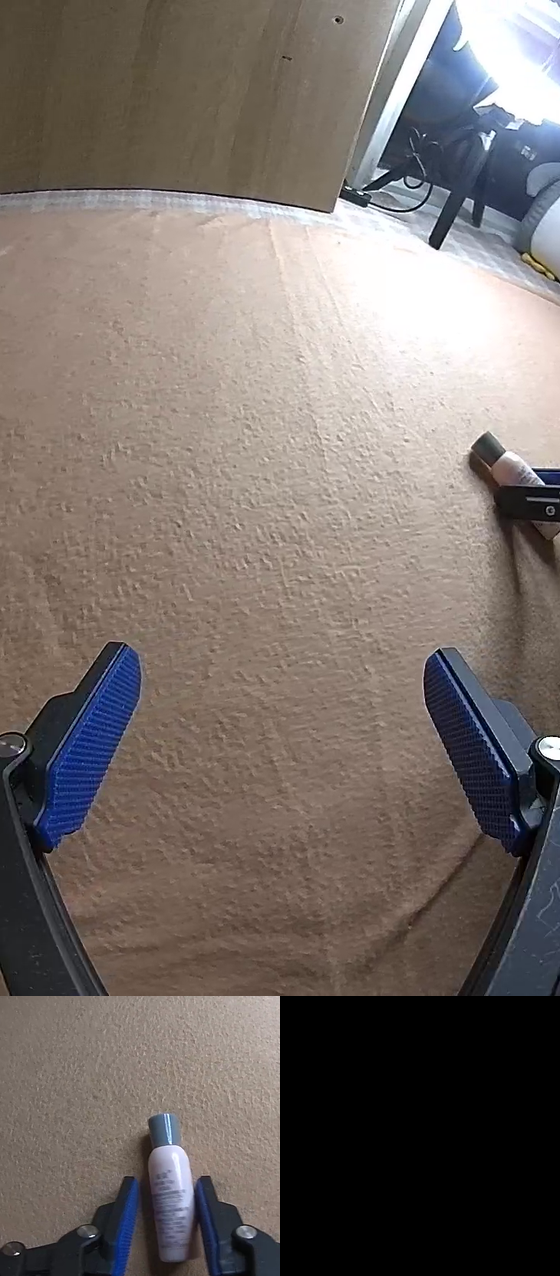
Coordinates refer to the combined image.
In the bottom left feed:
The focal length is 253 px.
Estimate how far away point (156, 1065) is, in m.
0.157
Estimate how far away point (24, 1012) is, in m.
0.193
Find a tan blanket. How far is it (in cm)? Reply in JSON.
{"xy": [165, 1019], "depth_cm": 17.1}
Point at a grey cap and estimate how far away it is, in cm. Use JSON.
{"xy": [165, 1131], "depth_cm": 12.3}
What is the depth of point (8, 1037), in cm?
18.3
